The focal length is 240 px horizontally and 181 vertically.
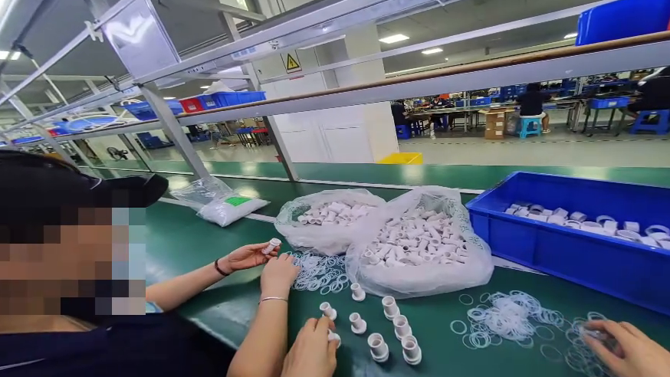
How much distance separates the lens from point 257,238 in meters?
1.18

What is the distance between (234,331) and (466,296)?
493 millimetres

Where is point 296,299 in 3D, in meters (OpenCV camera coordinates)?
(-0.084, 0.340, 0.612)

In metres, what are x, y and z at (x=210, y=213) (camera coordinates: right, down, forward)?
(-0.510, 0.134, 1.137)

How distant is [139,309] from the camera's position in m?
0.51

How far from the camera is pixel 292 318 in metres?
0.54

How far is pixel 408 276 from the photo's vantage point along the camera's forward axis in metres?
0.50

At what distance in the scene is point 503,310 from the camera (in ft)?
1.31

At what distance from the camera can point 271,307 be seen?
540mm

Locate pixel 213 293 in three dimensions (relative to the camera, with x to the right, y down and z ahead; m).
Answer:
(-0.319, 0.370, 0.750)

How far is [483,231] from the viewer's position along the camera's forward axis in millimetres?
560

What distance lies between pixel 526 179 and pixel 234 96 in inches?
41.38

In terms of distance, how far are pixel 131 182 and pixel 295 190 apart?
125.6cm

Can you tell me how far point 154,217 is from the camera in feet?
4.37

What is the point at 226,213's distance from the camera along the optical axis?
3.683ft
